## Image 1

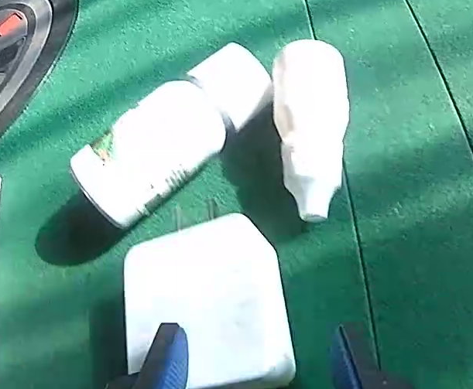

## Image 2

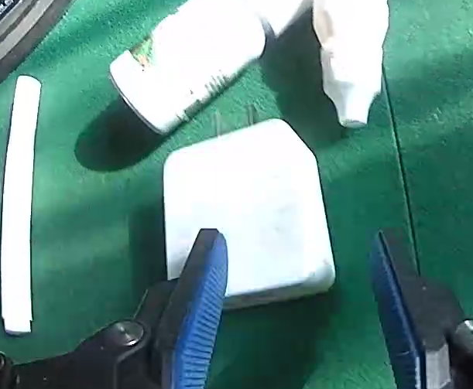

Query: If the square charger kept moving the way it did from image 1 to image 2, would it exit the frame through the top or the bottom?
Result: the top
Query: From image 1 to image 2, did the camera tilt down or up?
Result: down
